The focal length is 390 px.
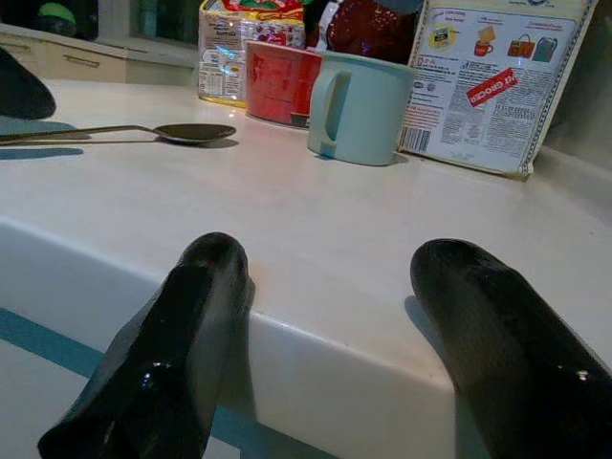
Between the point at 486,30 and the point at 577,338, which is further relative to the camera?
the point at 486,30

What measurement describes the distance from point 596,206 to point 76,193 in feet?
1.12

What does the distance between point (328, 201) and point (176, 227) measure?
90mm

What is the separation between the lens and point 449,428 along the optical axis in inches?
3.45

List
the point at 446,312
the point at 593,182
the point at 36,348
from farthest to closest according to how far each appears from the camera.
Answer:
the point at 593,182
the point at 36,348
the point at 446,312

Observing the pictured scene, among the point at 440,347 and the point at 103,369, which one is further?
the point at 440,347

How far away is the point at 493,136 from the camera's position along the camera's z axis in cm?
39.0

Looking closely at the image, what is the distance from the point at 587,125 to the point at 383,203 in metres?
0.28

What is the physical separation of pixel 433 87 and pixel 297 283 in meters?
0.35

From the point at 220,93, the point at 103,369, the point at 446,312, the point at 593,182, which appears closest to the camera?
the point at 103,369

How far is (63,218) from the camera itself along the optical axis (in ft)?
0.42

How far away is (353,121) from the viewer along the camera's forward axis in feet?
1.01

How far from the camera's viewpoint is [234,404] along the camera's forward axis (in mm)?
107

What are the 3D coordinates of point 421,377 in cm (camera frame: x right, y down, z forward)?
(2.7, 3.5, 8.8)

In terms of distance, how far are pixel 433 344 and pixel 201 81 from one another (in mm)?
539

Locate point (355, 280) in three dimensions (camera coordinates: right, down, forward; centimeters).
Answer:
(1.7, 1.9, 12.7)

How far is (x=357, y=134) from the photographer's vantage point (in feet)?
1.02

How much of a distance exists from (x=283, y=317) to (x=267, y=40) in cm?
51.0

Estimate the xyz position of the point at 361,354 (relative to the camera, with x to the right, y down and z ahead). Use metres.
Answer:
(0.014, 0.031, 0.092)

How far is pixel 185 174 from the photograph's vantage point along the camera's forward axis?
20.3 cm

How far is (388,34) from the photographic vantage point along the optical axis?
466mm

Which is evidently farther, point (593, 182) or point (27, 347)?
point (593, 182)

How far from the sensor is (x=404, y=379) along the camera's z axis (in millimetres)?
89
